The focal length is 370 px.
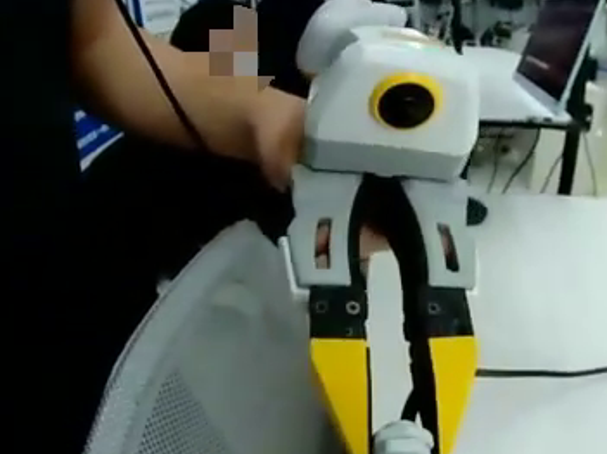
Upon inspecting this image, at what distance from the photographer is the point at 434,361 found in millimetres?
121

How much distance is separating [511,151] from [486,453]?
104.87 inches

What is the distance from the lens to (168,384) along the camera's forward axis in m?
0.232

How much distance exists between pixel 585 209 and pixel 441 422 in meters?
0.577

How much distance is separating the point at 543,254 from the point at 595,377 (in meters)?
0.206

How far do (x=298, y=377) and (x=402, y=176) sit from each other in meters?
0.228

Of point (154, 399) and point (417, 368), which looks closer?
point (417, 368)

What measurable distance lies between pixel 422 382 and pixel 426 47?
0.134 metres

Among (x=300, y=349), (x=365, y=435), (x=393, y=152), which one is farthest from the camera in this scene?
(x=300, y=349)

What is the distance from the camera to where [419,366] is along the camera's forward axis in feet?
0.423

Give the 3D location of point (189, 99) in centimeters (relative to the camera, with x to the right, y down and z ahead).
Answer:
(-9.5, -10.4, 27.3)

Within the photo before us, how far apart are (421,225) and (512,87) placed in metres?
0.730

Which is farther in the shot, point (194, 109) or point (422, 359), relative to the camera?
point (194, 109)

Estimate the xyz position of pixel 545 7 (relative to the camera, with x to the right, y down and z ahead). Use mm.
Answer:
(468, -524, 570)

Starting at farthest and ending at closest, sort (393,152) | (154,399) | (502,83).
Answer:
(502,83) > (154,399) > (393,152)

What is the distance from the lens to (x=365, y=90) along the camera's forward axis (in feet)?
0.448

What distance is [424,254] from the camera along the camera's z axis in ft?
0.488

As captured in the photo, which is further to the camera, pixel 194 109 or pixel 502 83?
pixel 502 83

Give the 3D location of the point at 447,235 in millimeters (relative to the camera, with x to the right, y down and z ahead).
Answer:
(64, 3, 157)

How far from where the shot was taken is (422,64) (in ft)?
0.419

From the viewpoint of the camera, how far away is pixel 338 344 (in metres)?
0.126

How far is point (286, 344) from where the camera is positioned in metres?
0.330

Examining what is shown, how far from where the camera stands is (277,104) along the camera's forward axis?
0.779ft
